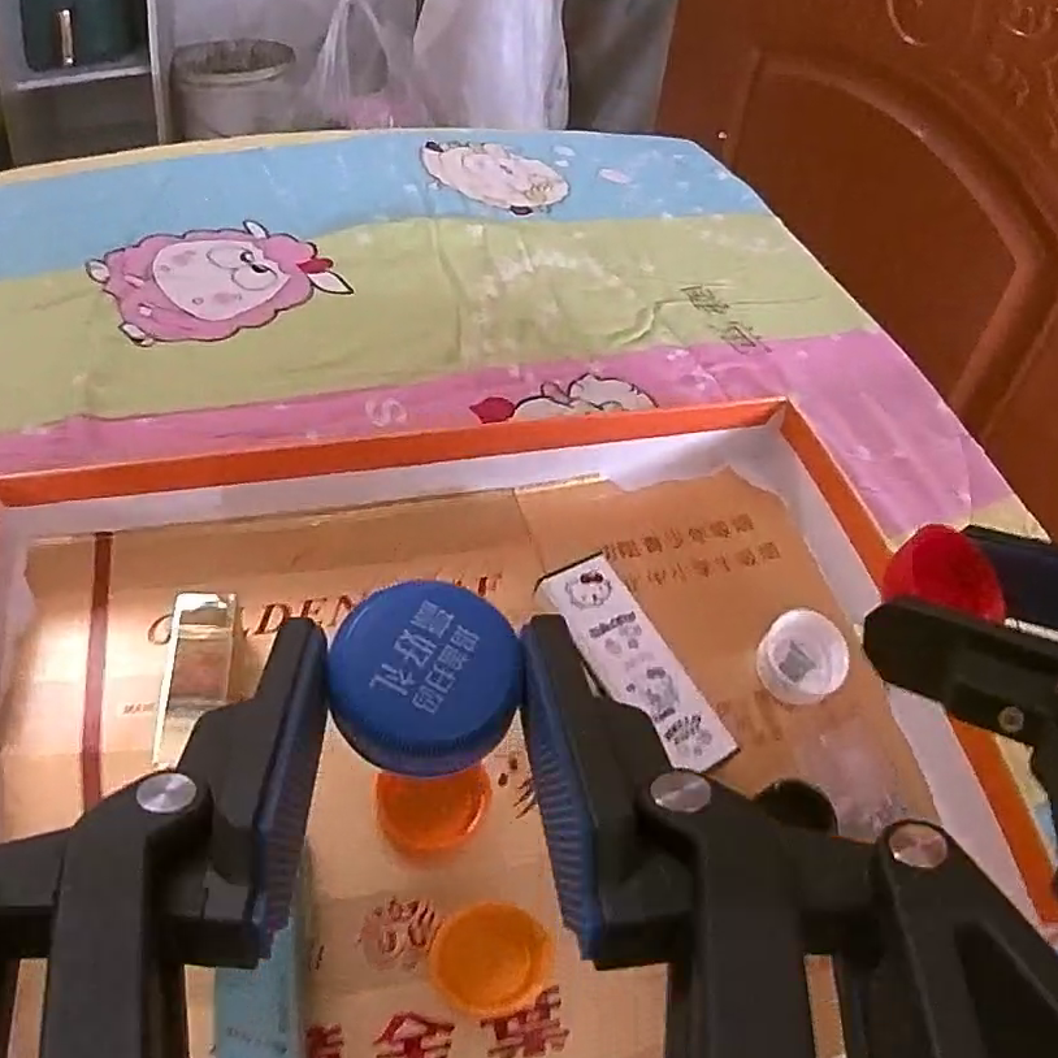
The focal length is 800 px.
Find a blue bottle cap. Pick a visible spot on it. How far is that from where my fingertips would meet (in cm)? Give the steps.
Where the fingertips would meet: at (425, 641), depth ≈ 13.1 cm
Blue bottle cap: at (425, 668), depth ≈ 11.1 cm
Ahead = object depth − fingertip depth = 11.1 − 13.1 = -2.0 cm
Right of the fingertips ≈ 0.0 cm
Down from the fingertips ≈ -0.1 cm
Distance = √(ahead² + right² + down²) = √((-2.0)² + 0.0² + (-0.1)²) = 2.0 cm
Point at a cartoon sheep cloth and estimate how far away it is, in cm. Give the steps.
Pixel: (306, 278)
Edges: (110, 298), (333, 268)
Apparent size = √((333 − 110)² + (298 − 268)²) = 225 px
Actual size ≈ 11.4 cm
Depth = focal length × actual size ÷ apparent size = 800 × 11.4 ÷ 225 = 40.5 cm
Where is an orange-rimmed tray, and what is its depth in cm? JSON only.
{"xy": [384, 454], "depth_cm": 26.6}
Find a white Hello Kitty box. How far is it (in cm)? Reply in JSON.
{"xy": [644, 671], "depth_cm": 21.9}
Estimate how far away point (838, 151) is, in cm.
70.3
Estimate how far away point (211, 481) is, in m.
0.26
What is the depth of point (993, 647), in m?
0.11
